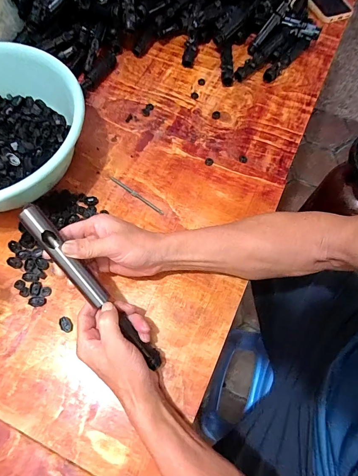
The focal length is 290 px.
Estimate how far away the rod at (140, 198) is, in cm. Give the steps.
Endpoints: (110, 177), (163, 214)
Physical span ≈ 10.6 cm
Span in the image = sqrt((163 - 110)^2 + (214 - 177)^2) = 65 px
Distance from the camera = focal length * physical span / span in the image = 290 * 10.6 / 65 = 47.3 cm
